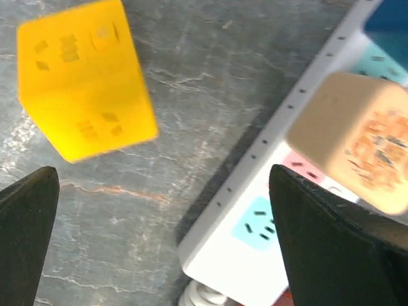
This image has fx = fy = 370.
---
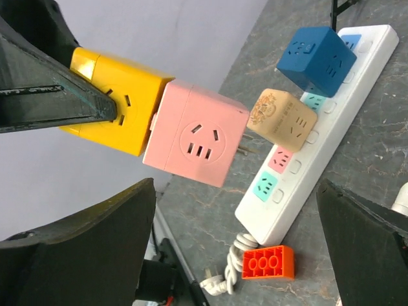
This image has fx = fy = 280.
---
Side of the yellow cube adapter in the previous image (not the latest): left.
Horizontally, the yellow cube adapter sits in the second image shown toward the right.
